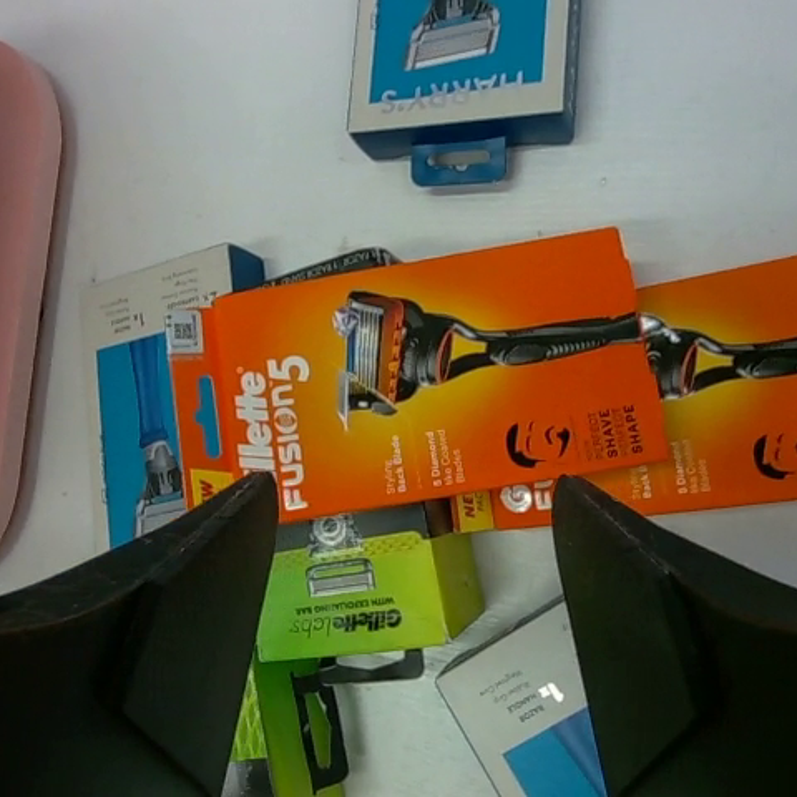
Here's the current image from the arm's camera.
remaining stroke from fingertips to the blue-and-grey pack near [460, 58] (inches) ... 10.0
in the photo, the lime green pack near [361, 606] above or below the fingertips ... below
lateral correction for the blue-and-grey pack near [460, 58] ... right
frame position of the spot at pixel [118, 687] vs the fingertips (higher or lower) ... lower
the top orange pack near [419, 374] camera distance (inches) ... 10.6
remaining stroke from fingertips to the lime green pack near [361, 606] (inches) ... 1.4
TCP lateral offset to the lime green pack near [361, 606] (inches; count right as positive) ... -0.8
